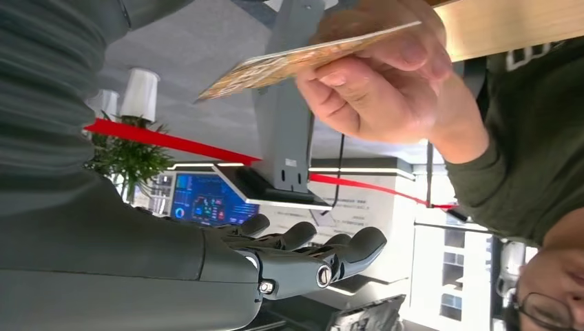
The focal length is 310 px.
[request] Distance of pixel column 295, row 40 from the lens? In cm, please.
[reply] Approx. 165 cm
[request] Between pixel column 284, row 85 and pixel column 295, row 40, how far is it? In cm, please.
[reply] Approx. 25 cm
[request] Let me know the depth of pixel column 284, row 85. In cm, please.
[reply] Approx. 165 cm
